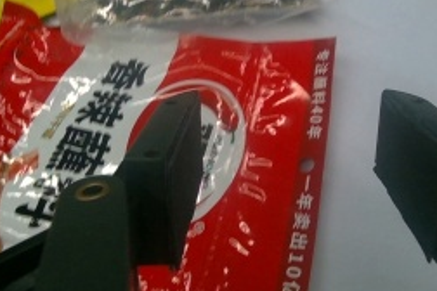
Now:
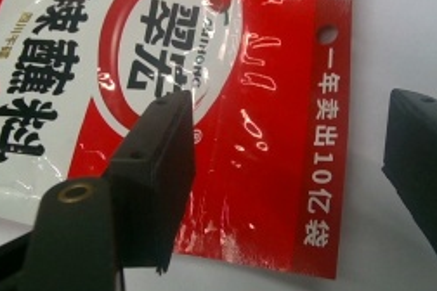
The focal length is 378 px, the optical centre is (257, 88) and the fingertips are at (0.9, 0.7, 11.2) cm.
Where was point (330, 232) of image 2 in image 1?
out of view
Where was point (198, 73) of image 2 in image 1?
[207, 177]
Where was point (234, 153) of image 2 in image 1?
[230, 245]
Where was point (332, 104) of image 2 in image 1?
[305, 218]
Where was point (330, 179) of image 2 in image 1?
[299, 274]
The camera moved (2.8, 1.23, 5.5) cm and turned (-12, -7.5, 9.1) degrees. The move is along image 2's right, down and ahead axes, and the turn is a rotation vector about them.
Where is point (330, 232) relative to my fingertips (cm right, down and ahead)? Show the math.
In image 1: out of view, so can't triangulate
Estimated depth ≈ 11.8 cm
Right of the camera = (x − centre x) × depth / focal length = (330 − 257) × 11.8 / 378 = 2.3 cm
Down from the camera = (y − centre y) × depth / focal length = (232 − 88) × 11.8 / 378 = 4.5 cm
Offset = (right, down, depth) − fingertips = (2.3, 4.5, 11.8) − (0.9, 0.7, 11.2) = (1.4, 3.8, 0.6) cm
If I closed now, would that point be between the fingertips? no
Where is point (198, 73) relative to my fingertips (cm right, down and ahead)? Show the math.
In image 1: (207, 177)
Lens distortion: small
With the camera's turn undone = (207, 177) rotated by (12, 7.5, -9.1) degrees = (265, 99)
Shift in x = 265 − 198 = 67 px
Pixels from centre = 265 − 257 = 8 px
Depth = (focal length × move right − pixels from centre × move ahead) / shift = (378 × 2.8 − 8 × 5.5) / 67 = (1058.4 − 44) / 67 = 1014.4 / 67 = 15.1 cm
Right of the camera = (x − centre x) × depth / focal length = (198 − 257) × 15.1 / 378 = -2.4 cm
Down from the camera = (y − centre y) × depth / focal length = (73 − 88) × 15.1 / 378 = -0.6 cm
Offset = (right, down, depth) − fingertips = (-2.4, -0.6, 15.1) − (0.9, 0.7, 11.2) = (-3.3, -1.3, 3.9) cm
If I closed now, would that point be between the fingertips? no
